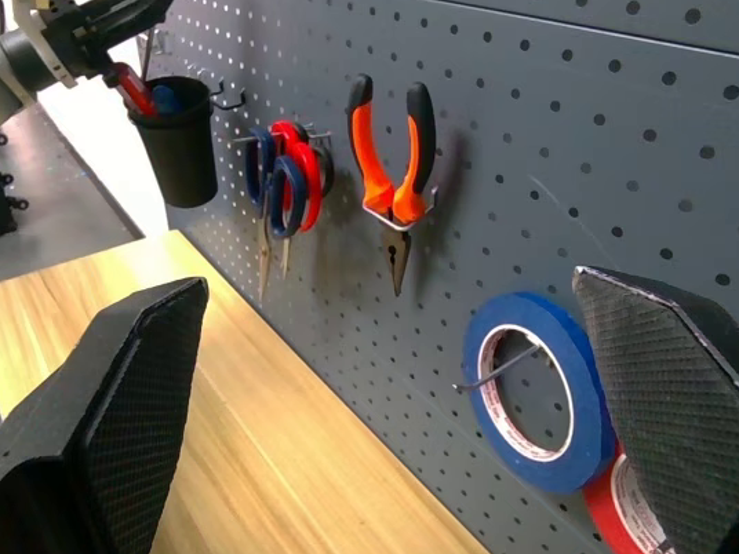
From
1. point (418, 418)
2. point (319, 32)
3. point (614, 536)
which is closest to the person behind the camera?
point (614, 536)

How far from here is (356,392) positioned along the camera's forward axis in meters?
0.529

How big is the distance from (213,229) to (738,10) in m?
0.614

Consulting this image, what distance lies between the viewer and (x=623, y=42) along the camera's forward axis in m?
0.219

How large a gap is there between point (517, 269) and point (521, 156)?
0.066 meters

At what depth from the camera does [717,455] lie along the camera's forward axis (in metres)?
0.070

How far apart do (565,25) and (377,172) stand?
0.130 m

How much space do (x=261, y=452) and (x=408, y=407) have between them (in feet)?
0.506

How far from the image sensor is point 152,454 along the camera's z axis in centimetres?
7.3

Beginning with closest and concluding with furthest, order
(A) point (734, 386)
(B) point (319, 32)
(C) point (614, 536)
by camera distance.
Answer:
(A) point (734, 386)
(C) point (614, 536)
(B) point (319, 32)

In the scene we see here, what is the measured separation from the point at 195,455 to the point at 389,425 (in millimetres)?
183

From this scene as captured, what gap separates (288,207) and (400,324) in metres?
0.126

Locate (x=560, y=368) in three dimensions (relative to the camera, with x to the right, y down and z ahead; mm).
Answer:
(96, 46, 280)

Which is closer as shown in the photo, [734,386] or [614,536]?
[734,386]

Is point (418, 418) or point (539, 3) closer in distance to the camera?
point (539, 3)

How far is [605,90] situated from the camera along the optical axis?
231 millimetres

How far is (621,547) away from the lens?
29.2 cm

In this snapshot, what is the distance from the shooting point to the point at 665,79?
0.698 feet

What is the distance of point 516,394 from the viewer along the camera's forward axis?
34.3 centimetres

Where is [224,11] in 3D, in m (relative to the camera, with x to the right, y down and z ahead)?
(-0.132, -0.241, 0.474)

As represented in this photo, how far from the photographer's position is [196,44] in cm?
54.3

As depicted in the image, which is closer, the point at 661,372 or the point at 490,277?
the point at 661,372

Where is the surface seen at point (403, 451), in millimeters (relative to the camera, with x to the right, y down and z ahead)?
(30, 158, 498)
